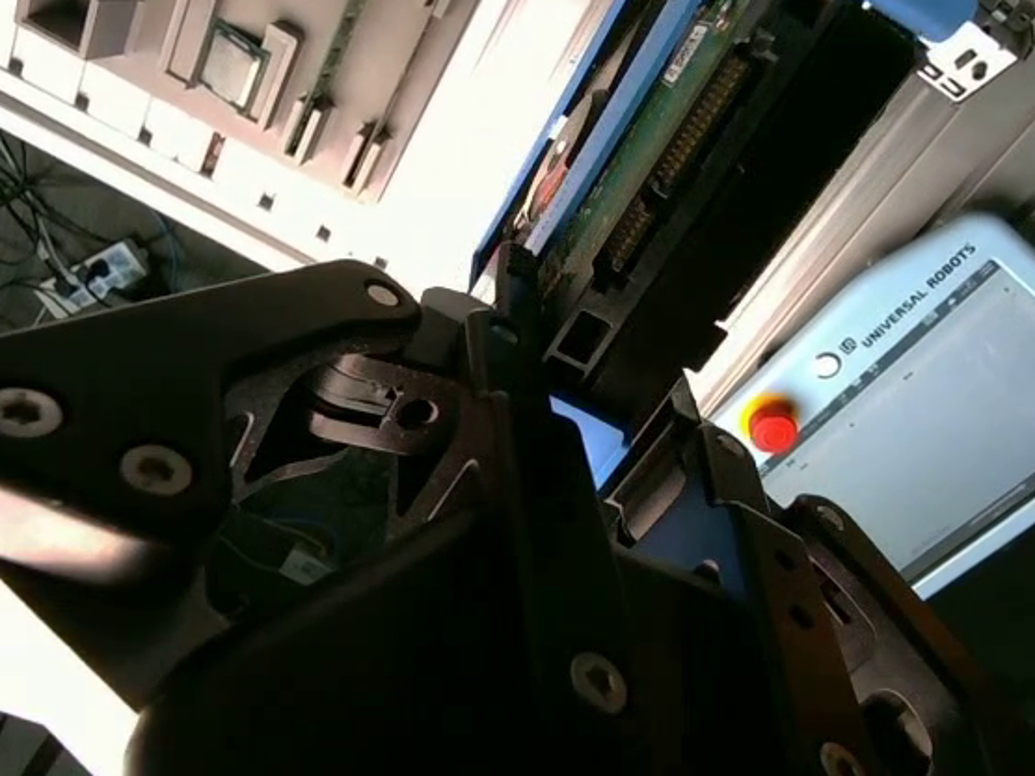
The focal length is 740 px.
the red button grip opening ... 29 mm
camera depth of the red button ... 451 mm
